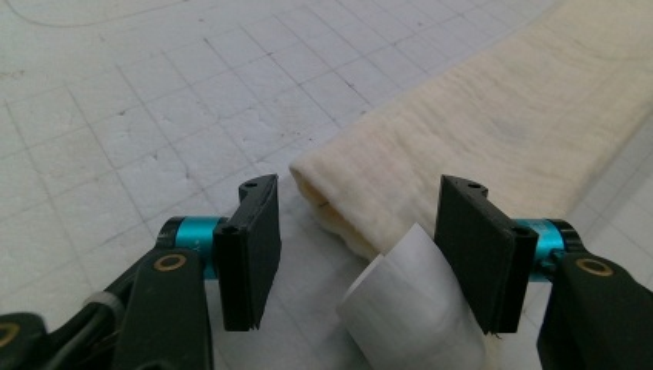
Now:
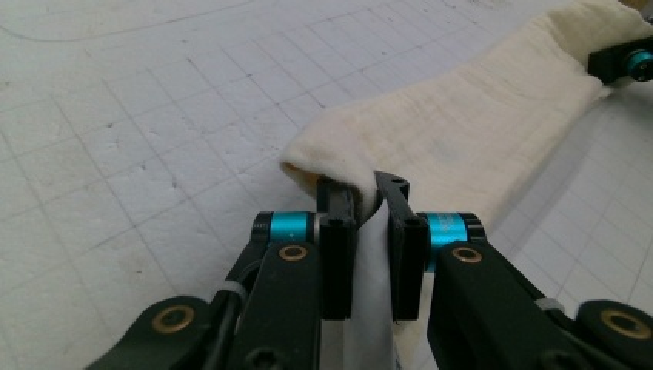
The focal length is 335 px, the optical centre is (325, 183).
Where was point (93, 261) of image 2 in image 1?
[100, 259]
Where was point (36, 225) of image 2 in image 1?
[44, 220]
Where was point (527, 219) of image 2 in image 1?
[593, 212]
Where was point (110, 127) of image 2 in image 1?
[122, 114]
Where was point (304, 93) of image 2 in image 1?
[329, 71]
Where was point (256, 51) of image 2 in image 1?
[277, 27]
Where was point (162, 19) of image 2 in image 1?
out of view
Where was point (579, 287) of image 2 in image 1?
out of view
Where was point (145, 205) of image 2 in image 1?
[156, 198]
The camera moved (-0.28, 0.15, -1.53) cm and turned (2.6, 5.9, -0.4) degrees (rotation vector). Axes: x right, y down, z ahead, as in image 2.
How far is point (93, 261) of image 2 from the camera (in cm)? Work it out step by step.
In image 1: (100, 259)
Lens distortion: small
Without the rotation = (100, 259) rotated by (-2.6, -5.9, 0.4) degrees = (42, 280)
Parallax in x = 42 - 93 = -51 px
Pixels from centre = 42 - 325 = -283 px
Depth = (focal length * move right - pixels from centre * move ahead) / parallax = (335 * (-0.28) - (-283) * (-1.53)) / (-51) = (-93.8 - 432.99) / (-51) = -526.79 / (-51) = 10.3 cm
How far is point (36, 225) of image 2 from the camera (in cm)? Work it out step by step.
In image 1: (44, 220)
Lens distortion: small
Without the rotation = (44, 220) rotated by (-2.6, -5.9, 0.4) degrees = (-23, 238)
Parallax in x = -23 - 36 = -59 px
Pixels from centre = -23 - 325 = -348 px
Depth = (focal length * move right - pixels from centre * move ahead) / parallax = (335 * (-0.28) - (-348) * (-1.53)) / (-59) = (-93.8 - 532.44) / (-59) = -626.24 / (-59) = 10.6 cm
